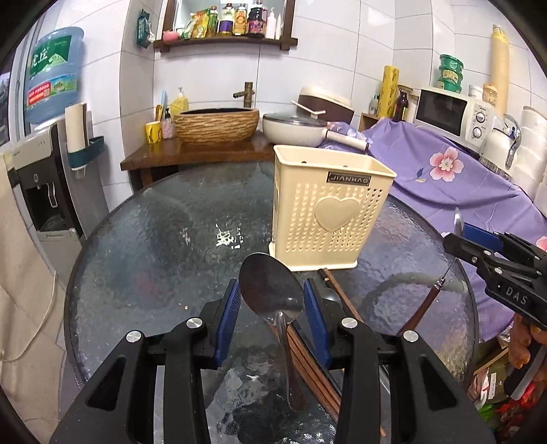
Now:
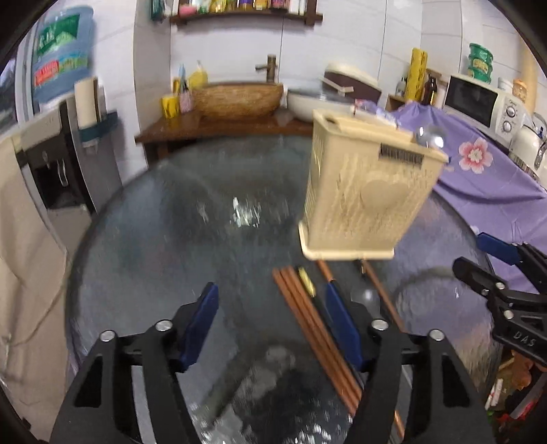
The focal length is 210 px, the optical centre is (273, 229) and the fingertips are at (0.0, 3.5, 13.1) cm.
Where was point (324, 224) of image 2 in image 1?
[287, 242]
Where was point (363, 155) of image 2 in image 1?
[313, 181]
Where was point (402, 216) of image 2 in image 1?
[358, 230]
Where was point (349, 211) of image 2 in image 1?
[308, 229]
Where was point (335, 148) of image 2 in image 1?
[289, 176]
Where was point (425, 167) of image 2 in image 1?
[374, 186]
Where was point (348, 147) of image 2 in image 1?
[300, 175]
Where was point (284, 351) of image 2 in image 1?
[265, 358]
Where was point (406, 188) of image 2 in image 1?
[358, 205]
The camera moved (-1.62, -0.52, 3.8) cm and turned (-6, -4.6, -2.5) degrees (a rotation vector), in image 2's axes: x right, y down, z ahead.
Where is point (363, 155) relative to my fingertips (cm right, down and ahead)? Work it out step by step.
In image 1: (313, 181)
Lens distortion: too large to triangulate
Depth by eye ≈ 15.7 cm
Right of the camera ≈ 7.6 cm
Down from the camera ≈ -6.2 cm
From the fingertips = (right, down, depth) − fingertips = (7.6, -6.2, 15.7) − (0.0, 3.5, 13.1) = (7.6, -9.7, 2.6) cm
If I closed now, would that point be between the fingertips? no
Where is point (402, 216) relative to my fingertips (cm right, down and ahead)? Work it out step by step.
In image 1: (358, 230)
Lens distortion: too large to triangulate
Depth by eye ≈ 20.7 cm
Right of the camera ≈ 14.8 cm
Down from the camera ≈ -1.5 cm
From the fingertips = (right, down, depth) − fingertips = (14.8, -1.5, 20.7) − (0.0, 3.5, 13.1) = (14.8, -5.0, 7.6) cm
If I closed now, would that point be between the fingertips? no
